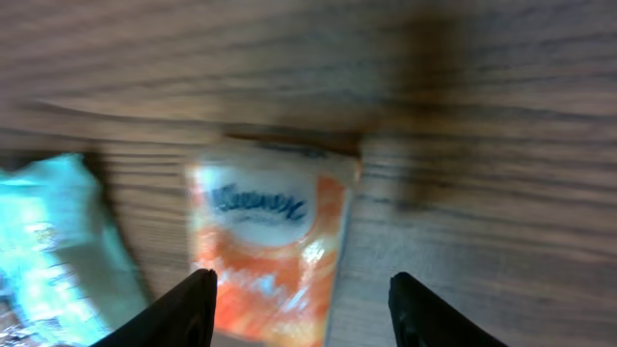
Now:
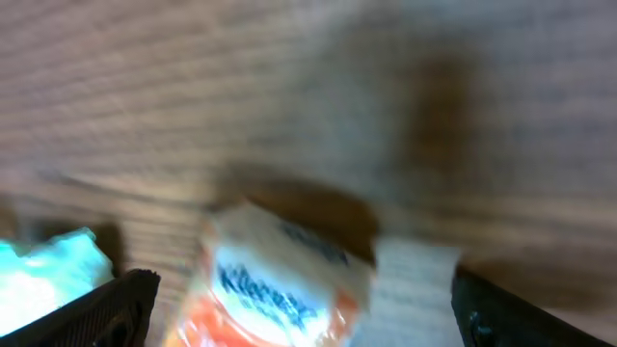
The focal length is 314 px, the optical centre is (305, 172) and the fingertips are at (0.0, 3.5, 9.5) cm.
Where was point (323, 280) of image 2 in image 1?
[306, 172]
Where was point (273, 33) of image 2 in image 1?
out of view
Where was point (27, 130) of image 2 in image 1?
out of view
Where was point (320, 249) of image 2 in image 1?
[300, 151]
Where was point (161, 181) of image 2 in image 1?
[142, 100]
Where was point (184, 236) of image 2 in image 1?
[169, 154]
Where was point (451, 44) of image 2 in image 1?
out of view
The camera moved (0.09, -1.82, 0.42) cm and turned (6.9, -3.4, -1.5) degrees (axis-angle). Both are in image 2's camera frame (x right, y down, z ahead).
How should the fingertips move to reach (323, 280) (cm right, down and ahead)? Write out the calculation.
Match in image 1: (306, 172)
Lens distortion: small
Corrected for the turn = (306, 172) rotated by (-6.9, 3.4, 1.5) degrees = (324, 210)
Shift in y = 210 − 280 = -70 px
Pixels from centre = 210 − 172 = 38 px
Depth = (focal length × move down − pixels from centre × move ahead) / shift = (314 × (-1.82) − 38 × 0.42) / (-70) = (-571.48 − 15.96) / (-70) = -587.44 / (-70) = 8.4 cm
Right of the camera = (x − centre x) × depth / focal length = (323 − 305) × 8.4 / 314 = 0.5 cm
Down from the camera = (y − centre y) × depth / focal length = (280 − 172) × 8.4 / 314 = 2.9 cm
Offset = (right, down, depth) − fingertips = (0.5, 2.9, 8.4) − (0.0, 3.5, 9.5) = (0.5, -0.6, -1.1) cm
Would closing now pinch that exact spot? yes
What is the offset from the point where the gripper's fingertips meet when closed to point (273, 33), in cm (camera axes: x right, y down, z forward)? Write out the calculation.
Match in image 1: out of view, so can't triangulate
Estimated depth ≈ 9.0 cm
Right of the camera = (x − centre x) × depth / focal length = (273 − 305) × 9.0 / 314 = -0.9 cm
Down from the camera = (y − centre y) × depth / focal length = (33 − 172) × 9.0 / 314 = -4.0 cm
Offset = (right, down, depth) − fingertips = (-0.9, -4.0, 9.0) − (0.0, 3.5, 9.5) = (-0.9, -7.5, -0.5) cm
Would closing now pinch that exact spot? no
